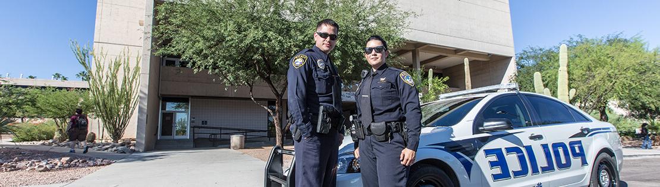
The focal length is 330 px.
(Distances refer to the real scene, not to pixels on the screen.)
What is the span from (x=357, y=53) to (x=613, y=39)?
1865 centimetres

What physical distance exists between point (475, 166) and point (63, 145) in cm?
1621

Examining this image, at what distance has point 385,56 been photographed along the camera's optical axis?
9.01ft

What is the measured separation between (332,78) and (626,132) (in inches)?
1034

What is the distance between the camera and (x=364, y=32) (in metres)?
10.6

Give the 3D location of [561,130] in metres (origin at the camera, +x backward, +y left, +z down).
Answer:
(-3.79, -2.67, 0.43)

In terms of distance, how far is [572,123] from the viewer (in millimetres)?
4059

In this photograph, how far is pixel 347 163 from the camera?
280cm

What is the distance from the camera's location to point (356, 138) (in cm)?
272

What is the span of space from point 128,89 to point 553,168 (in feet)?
52.3

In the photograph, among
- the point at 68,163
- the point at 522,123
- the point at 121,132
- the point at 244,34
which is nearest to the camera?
the point at 522,123

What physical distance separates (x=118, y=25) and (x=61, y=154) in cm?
1007

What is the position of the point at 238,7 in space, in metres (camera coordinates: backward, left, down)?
(-9.87, 2.74, -2.59)

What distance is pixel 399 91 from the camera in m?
2.53

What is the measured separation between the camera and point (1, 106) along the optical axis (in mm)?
8250

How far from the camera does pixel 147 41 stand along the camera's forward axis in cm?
1267

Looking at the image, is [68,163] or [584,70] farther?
[584,70]

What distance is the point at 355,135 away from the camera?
2705 millimetres

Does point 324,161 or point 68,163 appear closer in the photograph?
point 324,161

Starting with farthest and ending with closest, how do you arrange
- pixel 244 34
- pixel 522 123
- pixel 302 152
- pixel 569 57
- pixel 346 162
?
pixel 569 57
pixel 244 34
pixel 522 123
pixel 346 162
pixel 302 152

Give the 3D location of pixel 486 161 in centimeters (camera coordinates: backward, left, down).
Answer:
(-305, -145, 63)

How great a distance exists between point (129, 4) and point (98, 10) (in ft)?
4.99

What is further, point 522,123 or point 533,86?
point 533,86
